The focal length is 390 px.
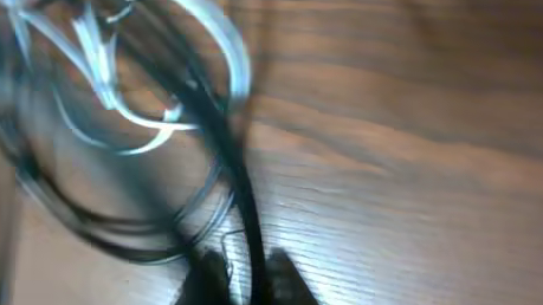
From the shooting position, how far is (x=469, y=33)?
0.185 m

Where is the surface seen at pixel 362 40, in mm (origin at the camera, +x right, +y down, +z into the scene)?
(45, -56, 197)

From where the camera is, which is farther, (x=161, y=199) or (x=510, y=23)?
(x=161, y=199)

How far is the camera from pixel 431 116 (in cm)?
19.1

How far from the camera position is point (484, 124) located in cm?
18.5

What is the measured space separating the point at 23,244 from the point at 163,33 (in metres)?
0.178

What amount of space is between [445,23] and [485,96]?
3.9 cm

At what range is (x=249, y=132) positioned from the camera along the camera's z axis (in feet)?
0.697

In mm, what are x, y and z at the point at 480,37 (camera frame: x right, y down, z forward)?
(96, -53, 184)

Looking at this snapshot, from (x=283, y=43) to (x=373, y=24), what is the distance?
4.6 cm

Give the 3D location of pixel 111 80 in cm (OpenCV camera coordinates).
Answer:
(-10.0, -4.5, 23.2)

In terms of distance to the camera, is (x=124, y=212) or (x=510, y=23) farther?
(x=124, y=212)

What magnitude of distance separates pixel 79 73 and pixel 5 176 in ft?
0.317

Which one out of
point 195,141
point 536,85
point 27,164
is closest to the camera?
point 536,85

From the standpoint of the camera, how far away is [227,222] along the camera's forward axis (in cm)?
21.8

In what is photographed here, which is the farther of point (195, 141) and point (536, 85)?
point (195, 141)

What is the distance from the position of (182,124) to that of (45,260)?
14.1 cm

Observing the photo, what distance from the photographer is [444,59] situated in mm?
188

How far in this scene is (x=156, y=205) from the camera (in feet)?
0.748

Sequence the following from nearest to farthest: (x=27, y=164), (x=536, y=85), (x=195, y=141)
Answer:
(x=536, y=85), (x=195, y=141), (x=27, y=164)

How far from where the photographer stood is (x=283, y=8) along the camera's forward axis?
20.5cm

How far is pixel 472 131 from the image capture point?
18.7 centimetres

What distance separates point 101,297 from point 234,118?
147 mm
